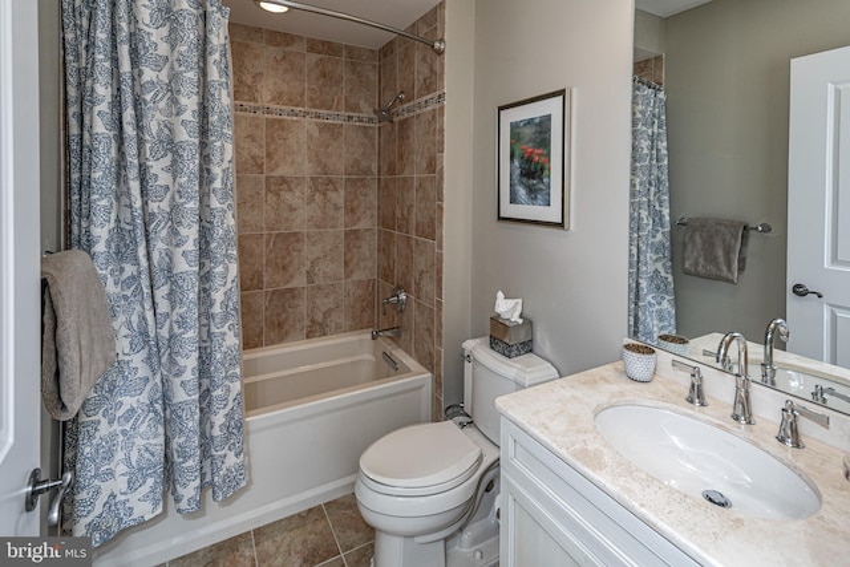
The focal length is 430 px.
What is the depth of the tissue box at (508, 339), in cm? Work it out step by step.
Opposite edges: (488, 337), (533, 337)
Actual size ≈ 19.3 cm
Size in pixels = 533 − 488 = 45 px
Distance = focal length × actual size / size in pixels = 430 × 19.3 / 45 = 184.4 cm
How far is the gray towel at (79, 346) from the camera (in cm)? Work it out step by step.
Opposite edges: (71, 249), (71, 419)
Actual size ≈ 39.5 cm
Size in pixels = 419 − 249 = 170 px
Distance = focal length × actual size / size in pixels = 430 × 39.5 / 170 = 99.9 cm
